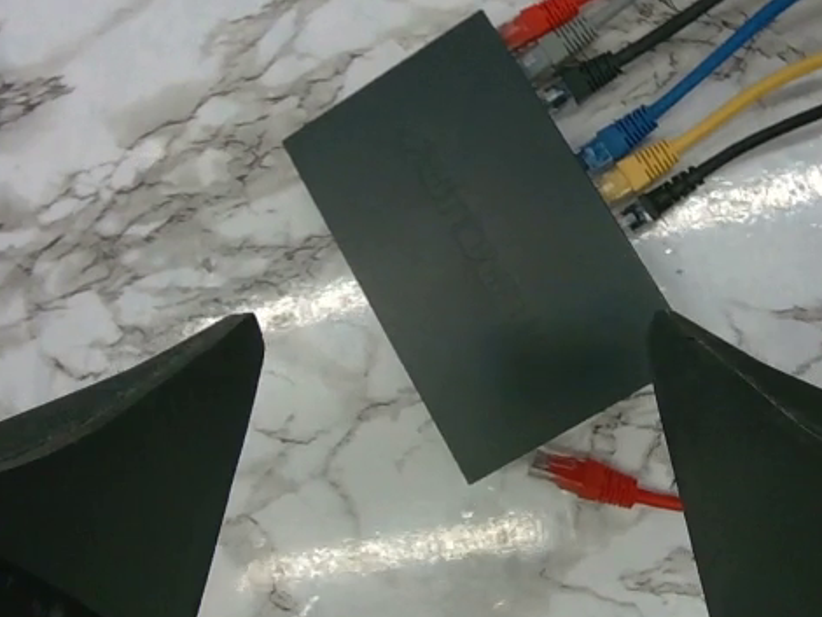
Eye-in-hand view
Right now, the blue plug at (623, 138) is 14.5 cm from the gripper tips.
The gap from the gripper tips to the yellow plug at (649, 166) is around 14.6 cm.
In the gripper's forward direction, the gap from the tips to the loose red connector measures 2.0 cm.
The Euclidean distance from the gripper fingertips to the switch is 11.7 cm.
In the left-right direction, the loose red connector is displaced from the claw by 4.7 cm right.
The forward distance from the fingertips along the gripper's pointing direction to the red plug at (539, 18) is 16.8 cm.
